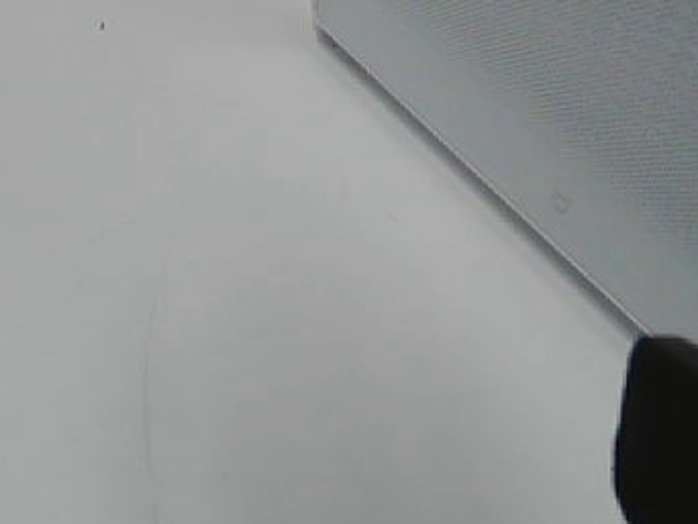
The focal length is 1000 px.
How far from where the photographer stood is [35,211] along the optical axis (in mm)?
457

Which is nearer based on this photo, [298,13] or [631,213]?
[631,213]

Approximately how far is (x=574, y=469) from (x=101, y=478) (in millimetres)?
178

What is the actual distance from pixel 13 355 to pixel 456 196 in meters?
0.213

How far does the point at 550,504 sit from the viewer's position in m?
0.384

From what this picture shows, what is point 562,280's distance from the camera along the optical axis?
451mm

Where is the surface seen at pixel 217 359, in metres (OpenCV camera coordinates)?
(-0.054, 0.040, 0.413)

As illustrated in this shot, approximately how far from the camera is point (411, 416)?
40.3cm

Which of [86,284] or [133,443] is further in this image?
[86,284]

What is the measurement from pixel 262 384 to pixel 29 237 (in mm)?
132

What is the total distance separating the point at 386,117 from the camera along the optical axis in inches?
20.11

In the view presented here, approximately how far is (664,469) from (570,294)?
333 mm

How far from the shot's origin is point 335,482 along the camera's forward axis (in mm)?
382

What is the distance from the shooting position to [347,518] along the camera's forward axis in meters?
0.374

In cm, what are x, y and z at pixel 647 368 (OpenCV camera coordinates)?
(3.4, 1.2, 12.1)

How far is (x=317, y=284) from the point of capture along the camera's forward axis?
1.445 feet

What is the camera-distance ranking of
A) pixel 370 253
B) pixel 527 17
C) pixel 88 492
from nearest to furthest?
pixel 88 492, pixel 527 17, pixel 370 253

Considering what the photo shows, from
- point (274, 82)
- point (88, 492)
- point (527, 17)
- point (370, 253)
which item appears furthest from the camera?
point (274, 82)

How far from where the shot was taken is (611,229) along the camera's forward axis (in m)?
0.422

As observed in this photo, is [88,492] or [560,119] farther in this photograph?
[560,119]

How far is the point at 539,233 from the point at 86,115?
228 millimetres

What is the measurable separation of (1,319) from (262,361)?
11.3cm

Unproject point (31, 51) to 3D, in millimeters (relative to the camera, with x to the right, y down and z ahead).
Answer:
(-171, -114, 528)
